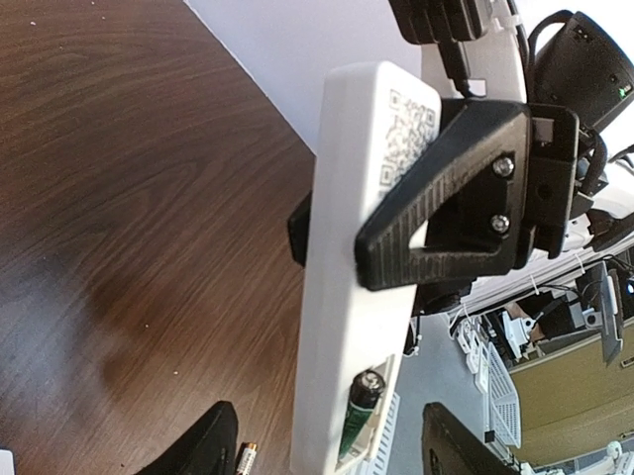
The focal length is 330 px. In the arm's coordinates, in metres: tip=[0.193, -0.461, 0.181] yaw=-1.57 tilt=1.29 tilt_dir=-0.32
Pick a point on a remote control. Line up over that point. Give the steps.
Remote control: pixel (335, 237)
Where the gripper would land: (328, 420)
Gap right in the picture ~ -0.032 m (as if seen from straight overhead; perspective puts the point's pixel right of the landing spot)
Gap up in the picture ~ 0.035 m
Picture right, in the arm's axes = (cos(yaw), sin(yaw)) = (cos(-1.57), sin(-1.57)) = (0.001, -1.000)
Picture up, in the arm's axes = (-sin(yaw), cos(yaw)) = (1.000, 0.001)
Move = gap right * picture right + gap up * picture up = -0.032 * (0.001, -1.000) + 0.035 * (1.000, 0.001) = (0.035, 0.032) m
Target = tip + move = (0.193, -0.461) + (0.035, 0.032) = (0.228, -0.429) m
Distance to move = sqrt(0.035**2 + 0.032**2) = 0.047 m
Lined up already (within 0.02 m)? 0.047 >= 0.02, so no
